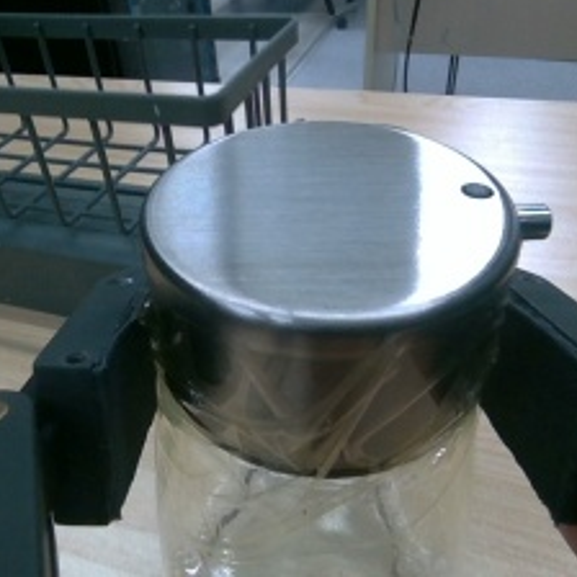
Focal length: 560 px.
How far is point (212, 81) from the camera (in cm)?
204.0
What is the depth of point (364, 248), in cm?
6.8
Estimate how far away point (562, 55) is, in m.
1.354
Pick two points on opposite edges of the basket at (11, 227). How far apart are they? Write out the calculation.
Actual span: about 13.8 cm
Opposite edges: (8, 302), (10, 16)
Span in pixels = sqrt((10 - 8)^2 + (302 - 16)^2) = 286 px
